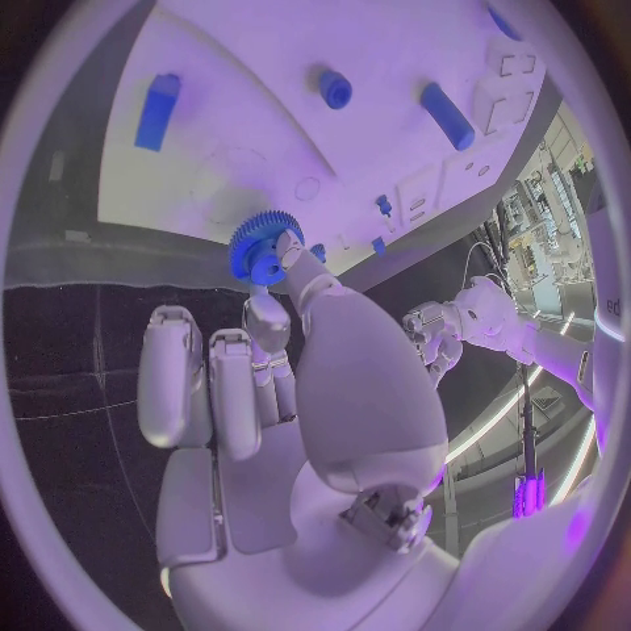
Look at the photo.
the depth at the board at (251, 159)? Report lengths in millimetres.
Maybe 95mm.
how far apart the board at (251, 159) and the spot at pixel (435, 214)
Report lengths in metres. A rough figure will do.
Looks like 0.33m.
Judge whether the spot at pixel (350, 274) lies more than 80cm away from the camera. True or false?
false
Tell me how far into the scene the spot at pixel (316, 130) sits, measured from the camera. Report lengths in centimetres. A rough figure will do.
Its depth is about 8cm.
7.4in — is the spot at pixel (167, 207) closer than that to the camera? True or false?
true
